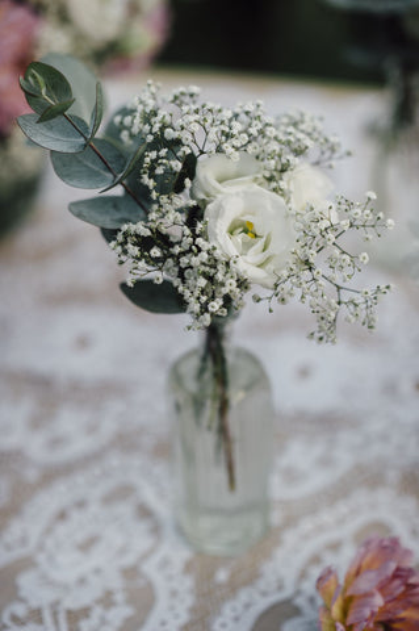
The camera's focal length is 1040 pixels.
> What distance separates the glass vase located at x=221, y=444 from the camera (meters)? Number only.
0.566
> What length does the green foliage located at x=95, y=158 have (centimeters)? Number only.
13.6
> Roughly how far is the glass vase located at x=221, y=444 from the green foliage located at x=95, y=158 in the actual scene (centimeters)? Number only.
17.2
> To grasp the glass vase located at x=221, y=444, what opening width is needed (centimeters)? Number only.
5.4
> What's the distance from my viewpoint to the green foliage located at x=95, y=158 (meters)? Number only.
0.497
